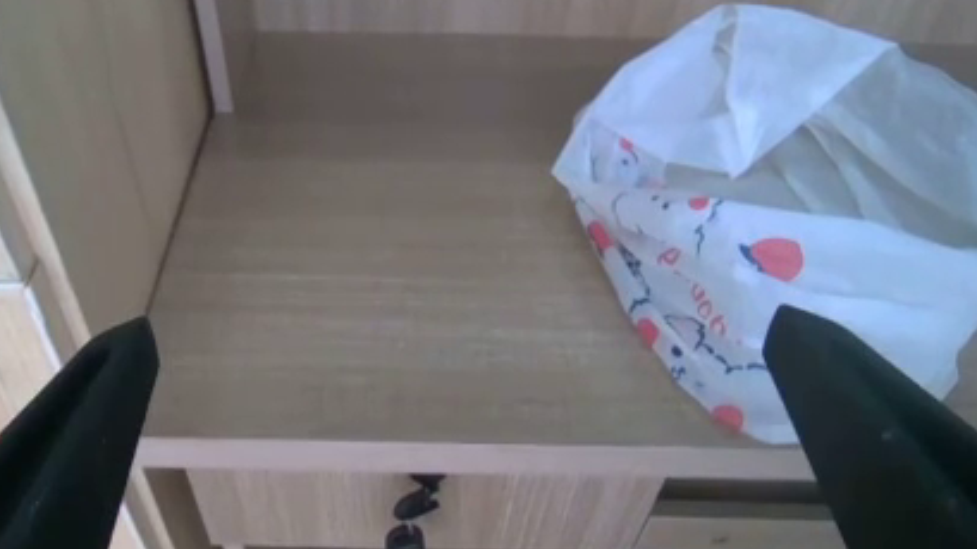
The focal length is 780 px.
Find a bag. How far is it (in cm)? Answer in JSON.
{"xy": [791, 170], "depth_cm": 58.0}
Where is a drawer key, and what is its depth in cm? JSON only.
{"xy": [409, 538], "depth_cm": 49.1}
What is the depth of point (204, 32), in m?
0.584
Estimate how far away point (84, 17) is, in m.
0.384
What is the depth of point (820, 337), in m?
0.115
